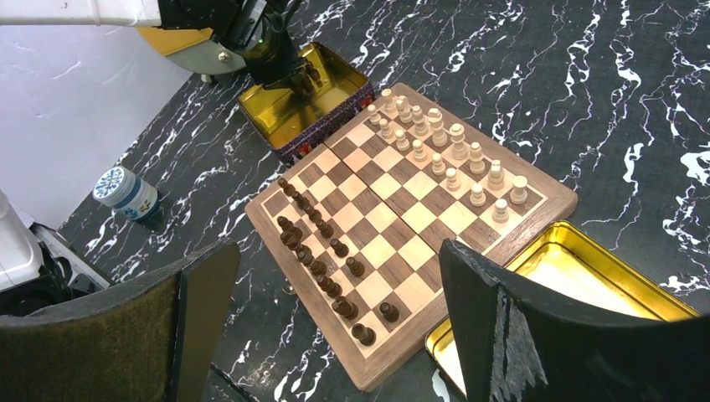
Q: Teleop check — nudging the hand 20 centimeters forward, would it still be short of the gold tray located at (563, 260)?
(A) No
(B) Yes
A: A
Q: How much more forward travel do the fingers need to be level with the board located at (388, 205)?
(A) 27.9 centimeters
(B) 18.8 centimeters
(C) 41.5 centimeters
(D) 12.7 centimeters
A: B
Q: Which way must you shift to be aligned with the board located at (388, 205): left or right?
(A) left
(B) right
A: B
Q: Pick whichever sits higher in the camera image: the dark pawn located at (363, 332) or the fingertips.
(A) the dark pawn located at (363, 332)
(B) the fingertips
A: B
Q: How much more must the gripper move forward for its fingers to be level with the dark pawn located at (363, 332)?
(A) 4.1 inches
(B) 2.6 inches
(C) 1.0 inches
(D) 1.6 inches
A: D
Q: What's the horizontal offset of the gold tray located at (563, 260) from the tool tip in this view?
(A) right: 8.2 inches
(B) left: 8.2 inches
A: A
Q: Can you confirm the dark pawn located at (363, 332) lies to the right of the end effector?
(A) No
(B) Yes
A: B
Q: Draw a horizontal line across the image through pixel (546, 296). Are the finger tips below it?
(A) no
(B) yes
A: A
